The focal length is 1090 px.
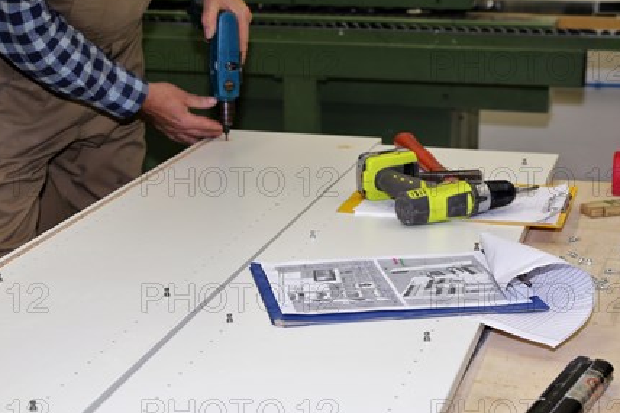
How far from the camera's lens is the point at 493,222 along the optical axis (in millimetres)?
1873

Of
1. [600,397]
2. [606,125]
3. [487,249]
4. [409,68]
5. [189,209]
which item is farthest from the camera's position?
[606,125]

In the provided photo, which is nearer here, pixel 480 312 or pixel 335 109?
pixel 480 312

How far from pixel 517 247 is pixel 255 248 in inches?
17.1

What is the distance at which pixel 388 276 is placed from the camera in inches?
63.9

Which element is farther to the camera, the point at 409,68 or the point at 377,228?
the point at 409,68

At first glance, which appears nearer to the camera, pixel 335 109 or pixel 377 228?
pixel 377 228

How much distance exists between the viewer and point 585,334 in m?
1.50

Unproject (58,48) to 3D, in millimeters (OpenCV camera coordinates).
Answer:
(-457, -287, 1966)

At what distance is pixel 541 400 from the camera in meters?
1.28

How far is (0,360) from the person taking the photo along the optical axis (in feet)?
4.47

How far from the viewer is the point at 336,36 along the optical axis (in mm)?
2859

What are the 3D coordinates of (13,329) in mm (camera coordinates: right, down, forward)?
(-397, 165, 1444)

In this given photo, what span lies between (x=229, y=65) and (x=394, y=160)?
1.59ft

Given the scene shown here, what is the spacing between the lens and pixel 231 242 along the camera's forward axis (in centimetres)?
179

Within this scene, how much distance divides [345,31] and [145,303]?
4.89 ft

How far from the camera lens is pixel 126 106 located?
2129mm

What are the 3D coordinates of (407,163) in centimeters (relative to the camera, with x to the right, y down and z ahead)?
(18, -8, 201)

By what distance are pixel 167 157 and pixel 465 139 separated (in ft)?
2.93

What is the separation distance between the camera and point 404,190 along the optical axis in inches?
75.7

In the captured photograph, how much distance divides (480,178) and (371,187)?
202 mm

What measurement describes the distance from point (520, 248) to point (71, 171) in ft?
3.86

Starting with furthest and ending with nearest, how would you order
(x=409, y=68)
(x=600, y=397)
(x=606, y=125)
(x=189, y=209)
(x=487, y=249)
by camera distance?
(x=606, y=125)
(x=409, y=68)
(x=189, y=209)
(x=487, y=249)
(x=600, y=397)
